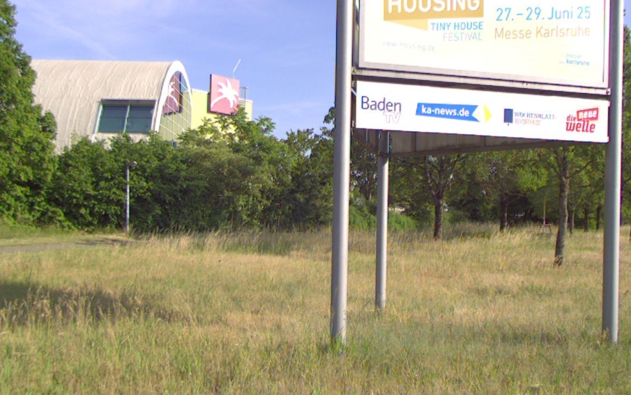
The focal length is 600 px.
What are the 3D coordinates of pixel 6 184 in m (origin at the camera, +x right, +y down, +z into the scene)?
(-14.15, -0.59, 27.20)

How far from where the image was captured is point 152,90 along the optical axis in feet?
171

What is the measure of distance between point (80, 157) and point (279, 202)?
1379 cm

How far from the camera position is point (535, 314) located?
840 centimetres

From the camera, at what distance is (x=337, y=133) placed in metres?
5.95

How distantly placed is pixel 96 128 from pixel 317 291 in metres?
43.3

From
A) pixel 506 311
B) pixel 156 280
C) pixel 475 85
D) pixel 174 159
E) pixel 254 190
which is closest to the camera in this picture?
pixel 475 85

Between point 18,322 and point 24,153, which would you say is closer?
point 18,322

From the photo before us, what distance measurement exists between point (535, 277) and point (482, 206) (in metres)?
55.5

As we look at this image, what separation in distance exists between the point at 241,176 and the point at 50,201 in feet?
35.3

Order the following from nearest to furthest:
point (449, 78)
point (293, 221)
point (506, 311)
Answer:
point (449, 78)
point (506, 311)
point (293, 221)

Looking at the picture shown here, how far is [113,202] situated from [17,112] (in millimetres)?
5696

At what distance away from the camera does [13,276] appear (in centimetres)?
1133

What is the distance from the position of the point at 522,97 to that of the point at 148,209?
2567cm

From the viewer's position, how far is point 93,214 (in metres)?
28.8

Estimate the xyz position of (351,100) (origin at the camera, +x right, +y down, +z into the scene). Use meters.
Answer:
(0.35, -0.91, 5.96)

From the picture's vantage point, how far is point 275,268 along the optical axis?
1492 centimetres

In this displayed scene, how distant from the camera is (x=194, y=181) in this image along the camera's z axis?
31.4 meters

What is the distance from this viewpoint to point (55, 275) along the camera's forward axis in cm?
1205

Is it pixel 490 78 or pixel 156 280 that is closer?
pixel 490 78

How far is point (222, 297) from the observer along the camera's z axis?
10.2m

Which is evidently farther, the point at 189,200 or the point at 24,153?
the point at 189,200

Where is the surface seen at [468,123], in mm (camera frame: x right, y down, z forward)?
(1603, -744, 6397)
